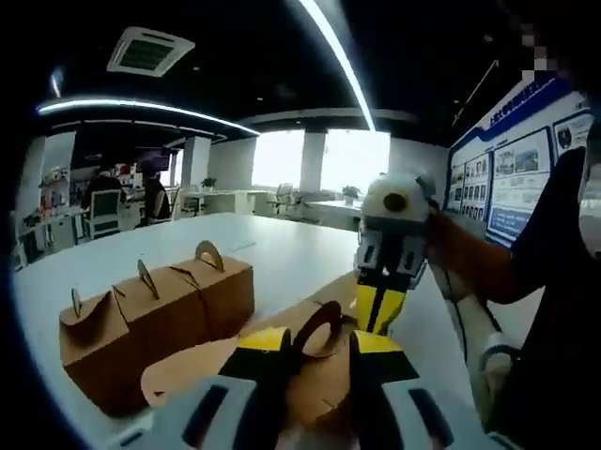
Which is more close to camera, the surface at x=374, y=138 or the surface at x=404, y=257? the surface at x=404, y=257
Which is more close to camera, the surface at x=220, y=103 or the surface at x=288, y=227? the surface at x=288, y=227
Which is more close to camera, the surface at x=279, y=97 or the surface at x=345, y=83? the surface at x=345, y=83
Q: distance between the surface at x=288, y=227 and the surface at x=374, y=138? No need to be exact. 4.1 m
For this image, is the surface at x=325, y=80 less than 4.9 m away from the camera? yes
